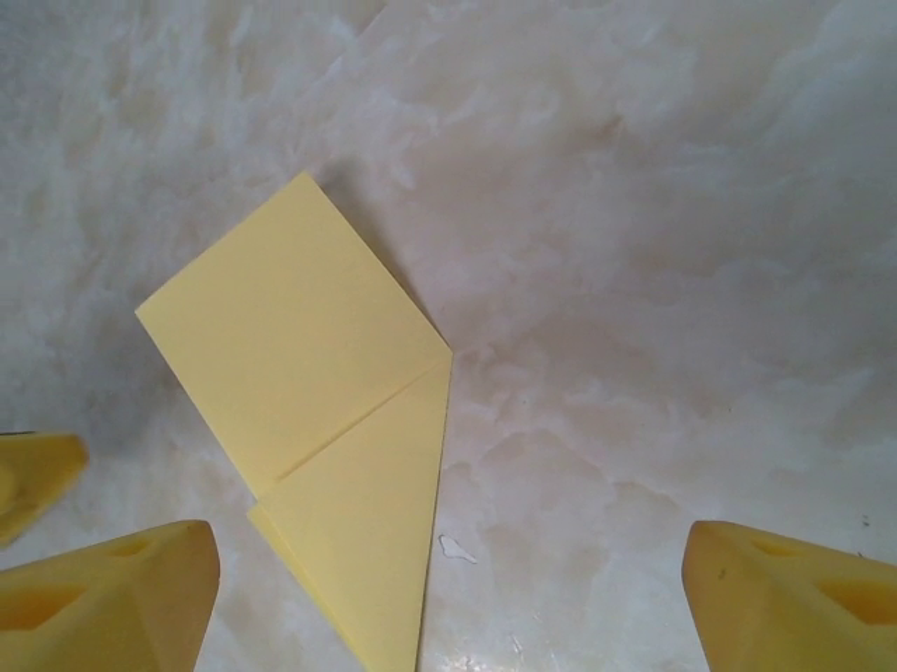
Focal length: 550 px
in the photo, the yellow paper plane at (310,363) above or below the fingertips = above
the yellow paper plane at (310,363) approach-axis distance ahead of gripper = 12.5 cm
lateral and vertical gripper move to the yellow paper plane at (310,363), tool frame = 5.5 cm to the left, 3.1 cm down
